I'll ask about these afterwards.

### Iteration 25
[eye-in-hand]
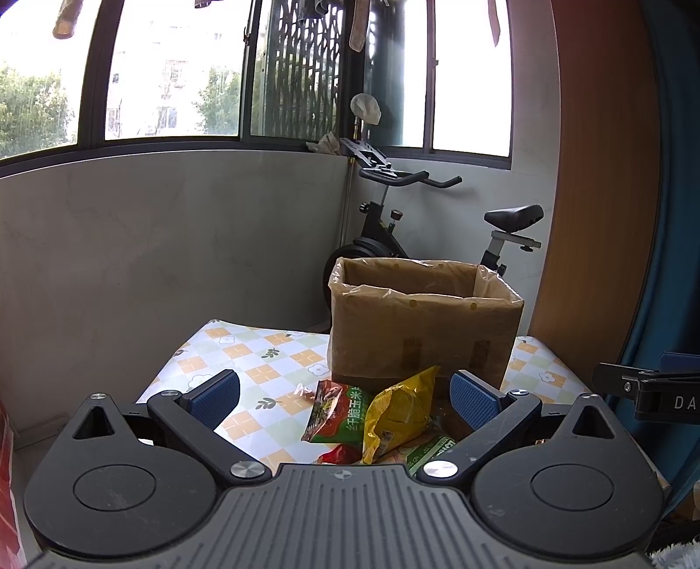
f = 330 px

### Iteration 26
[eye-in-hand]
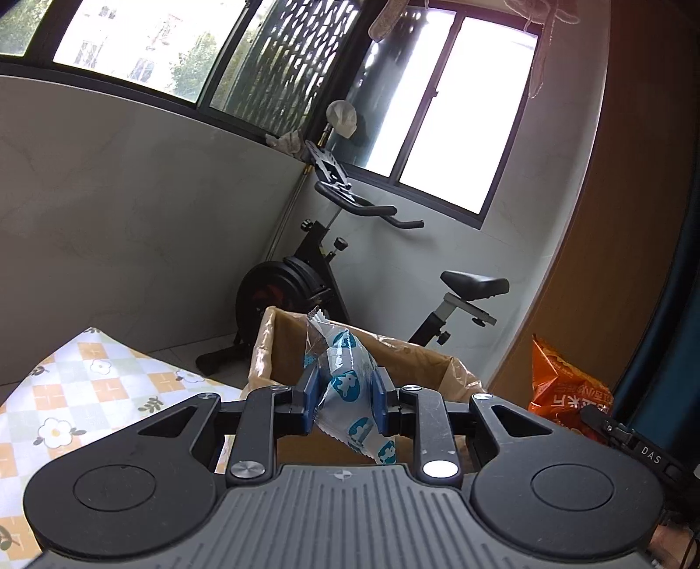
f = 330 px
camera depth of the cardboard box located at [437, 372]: 456 millimeters

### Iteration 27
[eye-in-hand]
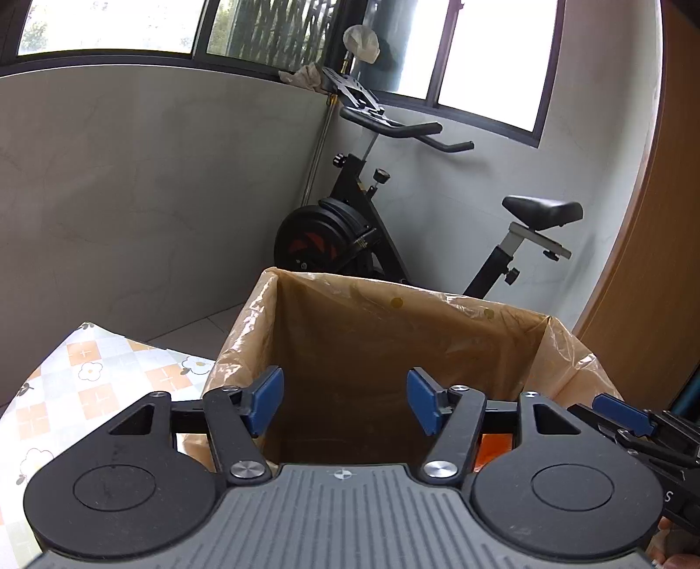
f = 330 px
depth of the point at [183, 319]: 1181 millimeters
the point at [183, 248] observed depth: 1054 millimeters
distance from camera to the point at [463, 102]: 1149 millimeters

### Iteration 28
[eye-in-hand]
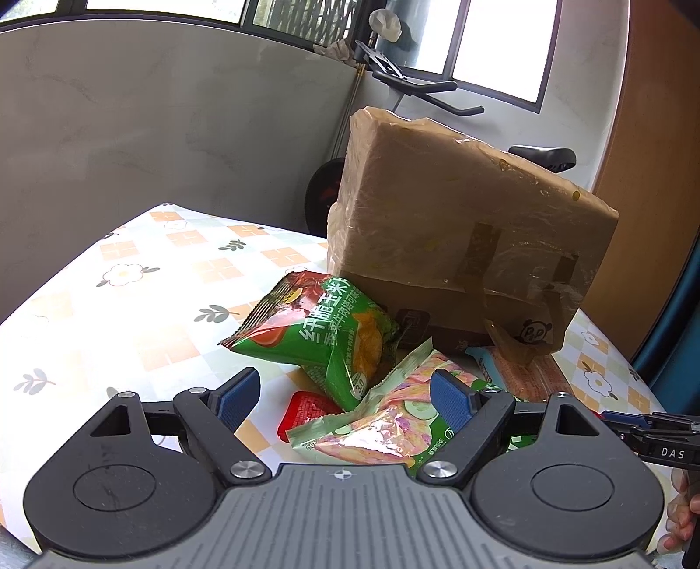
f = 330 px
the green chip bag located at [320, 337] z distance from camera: 233 millimeters
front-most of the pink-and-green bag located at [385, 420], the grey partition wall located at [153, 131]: the pink-and-green bag
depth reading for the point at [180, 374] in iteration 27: 368 millimeters
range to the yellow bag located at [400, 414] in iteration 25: 334 millimeters

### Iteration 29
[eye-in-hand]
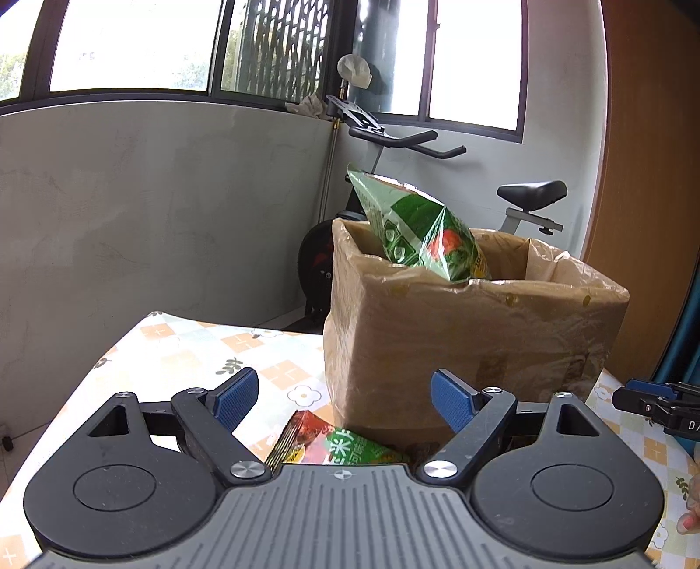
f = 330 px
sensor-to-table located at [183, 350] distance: 450 millimeters
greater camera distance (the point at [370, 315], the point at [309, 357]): the point at [309, 357]

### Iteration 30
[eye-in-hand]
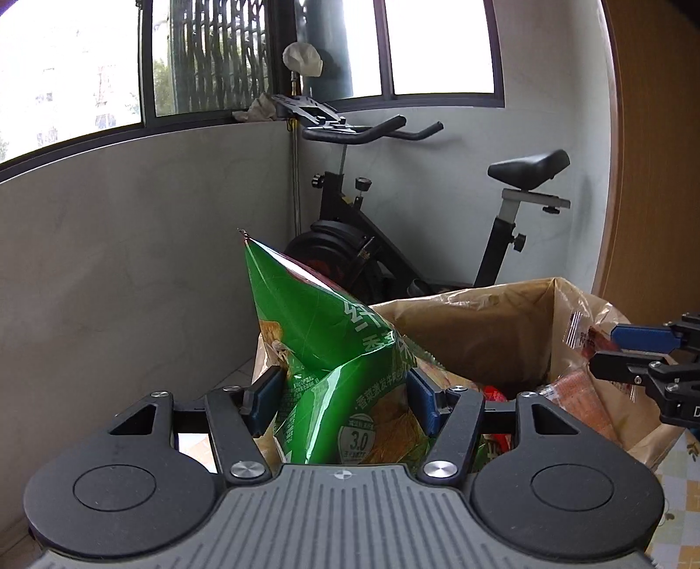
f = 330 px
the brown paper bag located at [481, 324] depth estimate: 276 millimeters
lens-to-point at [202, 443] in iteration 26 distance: 73 millimeters
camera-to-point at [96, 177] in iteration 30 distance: 673 millimeters
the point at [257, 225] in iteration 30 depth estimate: 1274 millimeters
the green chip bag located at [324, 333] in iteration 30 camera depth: 125 millimeters
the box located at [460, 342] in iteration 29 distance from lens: 234 millimeters
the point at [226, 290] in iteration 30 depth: 1193 millimeters
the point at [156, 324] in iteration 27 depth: 1077 millimeters
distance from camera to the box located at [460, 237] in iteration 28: 271 millimeters
